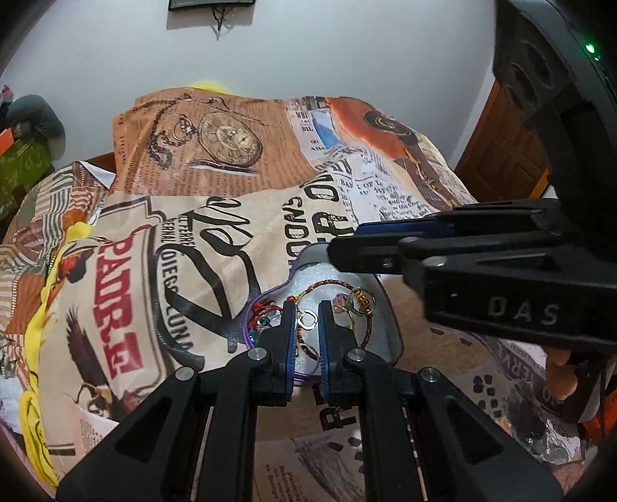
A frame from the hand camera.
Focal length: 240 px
which is deeper point (x=155, y=104) or point (x=320, y=145) Answer: Point (x=320, y=145).
How far off is point (x=480, y=187) from whoever took this picture? Roughly is fine. Answer: 159 cm.
How far is point (x=320, y=145) from point (x=457, y=178)? Roughly is fine. Answer: 34 cm.
Say the depth of point (x=361, y=217). Roughly is fine. Answer: 25 cm.
please estimate depth for point (x=423, y=361)
Roughly is fine. Answer: 14 cm.
Based on this photo, what's the distance between point (x=361, y=217) and point (x=480, y=187)? Roughly is fine. Answer: 200 cm.
Does point (x=457, y=178) or point (x=180, y=313) sit farther from the camera? Answer: Point (x=457, y=178).
what's the real distance point (x=180, y=313) to point (x=423, y=361)
Roughly is fine. Answer: 17 cm.
